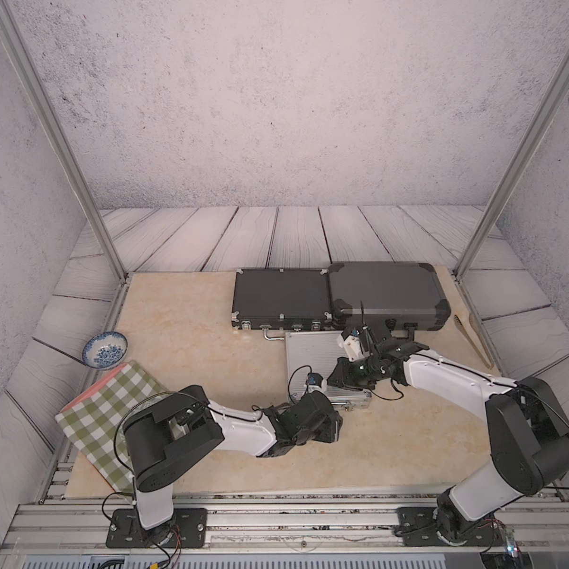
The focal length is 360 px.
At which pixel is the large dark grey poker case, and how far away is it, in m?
(377, 292), 1.093 m
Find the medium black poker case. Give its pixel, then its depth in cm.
(274, 301), 107.8 cm
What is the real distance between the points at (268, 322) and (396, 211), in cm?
51.8
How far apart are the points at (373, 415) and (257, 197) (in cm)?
68.4
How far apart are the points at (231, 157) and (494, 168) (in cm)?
72.1
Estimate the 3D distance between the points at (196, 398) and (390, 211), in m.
0.858
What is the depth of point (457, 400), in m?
0.551
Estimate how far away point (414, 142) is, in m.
0.931
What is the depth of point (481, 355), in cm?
100.8
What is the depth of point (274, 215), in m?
1.105
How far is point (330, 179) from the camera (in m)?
1.015
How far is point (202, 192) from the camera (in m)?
1.043
